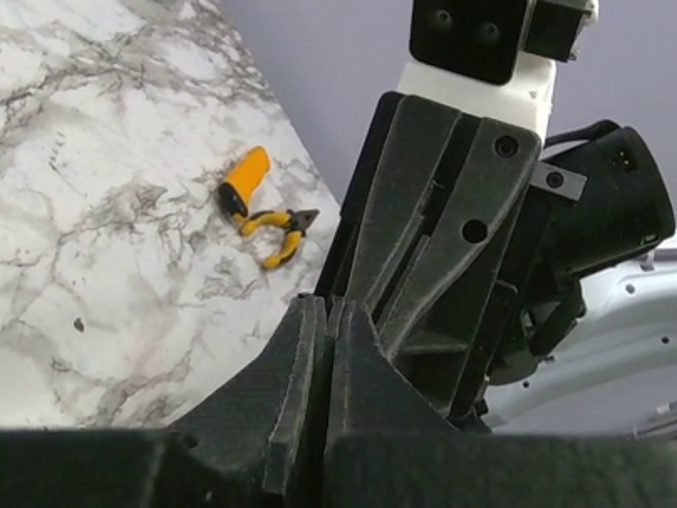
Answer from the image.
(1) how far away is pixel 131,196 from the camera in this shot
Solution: From where the picture was taken, pixel 131,196 is about 53.1 centimeters away.
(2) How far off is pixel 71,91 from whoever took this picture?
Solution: Pixel 71,91 is at a depth of 52.7 centimeters.
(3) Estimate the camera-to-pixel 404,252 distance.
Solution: The range from the camera to pixel 404,252 is 20.3 centimeters.
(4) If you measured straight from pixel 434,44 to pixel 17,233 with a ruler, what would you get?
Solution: Taking depth into account, pixel 434,44 and pixel 17,233 are 31.4 centimeters apart.
